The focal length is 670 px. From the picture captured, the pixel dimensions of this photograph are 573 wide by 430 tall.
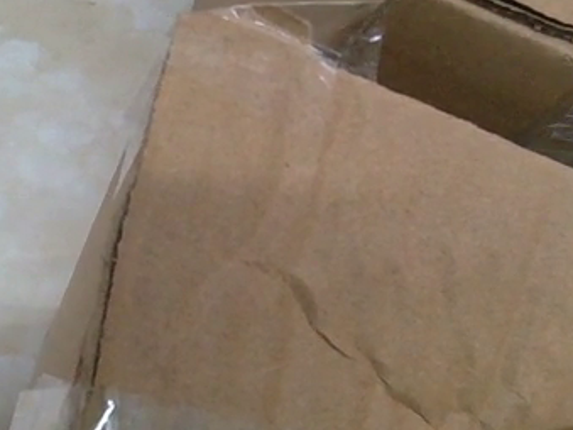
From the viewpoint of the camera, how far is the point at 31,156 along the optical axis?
0.217 metres

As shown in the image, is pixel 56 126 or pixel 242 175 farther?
pixel 56 126

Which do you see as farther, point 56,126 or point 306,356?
point 56,126

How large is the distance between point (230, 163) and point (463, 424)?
4.8 cm

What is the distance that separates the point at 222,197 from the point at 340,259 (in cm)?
1.8

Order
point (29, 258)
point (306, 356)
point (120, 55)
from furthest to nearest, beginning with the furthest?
point (120, 55) → point (29, 258) → point (306, 356)

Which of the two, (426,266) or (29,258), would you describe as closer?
(426,266)

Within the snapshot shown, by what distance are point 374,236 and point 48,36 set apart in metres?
0.182

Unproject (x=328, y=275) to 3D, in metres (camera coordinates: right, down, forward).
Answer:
(0.006, 0.008, 0.091)

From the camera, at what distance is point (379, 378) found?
9.0 cm

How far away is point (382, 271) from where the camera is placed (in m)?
0.093

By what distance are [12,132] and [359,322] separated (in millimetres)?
167

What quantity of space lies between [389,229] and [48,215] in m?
0.150

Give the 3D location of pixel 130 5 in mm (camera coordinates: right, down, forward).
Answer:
(-59, -79, 250)

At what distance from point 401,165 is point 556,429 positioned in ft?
0.142

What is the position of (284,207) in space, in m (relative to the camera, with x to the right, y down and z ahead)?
(0.000, -0.001, 0.091)

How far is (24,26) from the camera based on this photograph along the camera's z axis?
9.06 inches

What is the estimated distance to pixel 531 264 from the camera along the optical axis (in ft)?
0.326

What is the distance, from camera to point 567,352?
0.098 m

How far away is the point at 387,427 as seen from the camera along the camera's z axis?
89 mm

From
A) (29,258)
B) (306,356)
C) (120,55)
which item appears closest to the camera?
(306,356)

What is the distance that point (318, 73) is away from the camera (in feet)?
0.316

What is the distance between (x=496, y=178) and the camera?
100 mm
